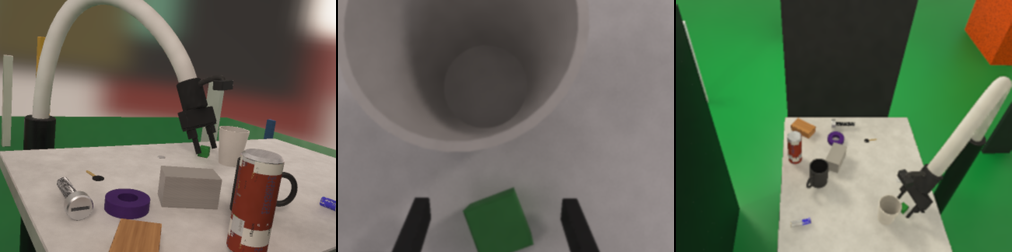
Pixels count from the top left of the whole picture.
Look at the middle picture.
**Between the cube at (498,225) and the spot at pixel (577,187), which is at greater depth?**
spot at pixel (577,187)

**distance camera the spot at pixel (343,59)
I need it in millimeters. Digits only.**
93

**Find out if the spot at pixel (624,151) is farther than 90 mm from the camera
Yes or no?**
yes

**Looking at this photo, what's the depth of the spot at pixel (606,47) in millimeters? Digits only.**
180

